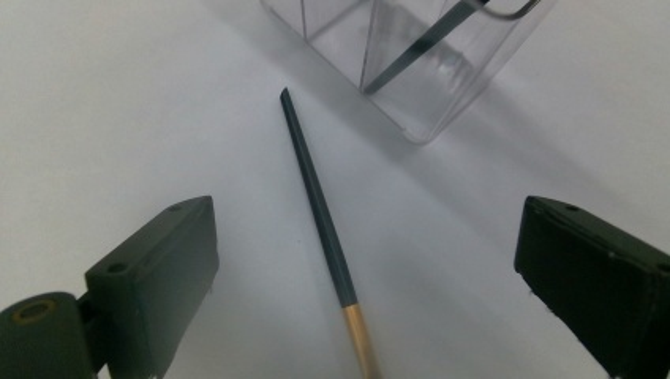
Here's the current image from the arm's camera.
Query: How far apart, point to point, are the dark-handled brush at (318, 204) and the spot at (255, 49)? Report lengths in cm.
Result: About 9.2 centimetres
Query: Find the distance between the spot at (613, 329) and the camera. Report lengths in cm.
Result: About 6.7 centimetres
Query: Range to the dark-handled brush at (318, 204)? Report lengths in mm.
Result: About 157 millimetres
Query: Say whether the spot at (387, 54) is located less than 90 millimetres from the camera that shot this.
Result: Nope
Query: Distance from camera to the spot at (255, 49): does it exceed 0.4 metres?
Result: Nope
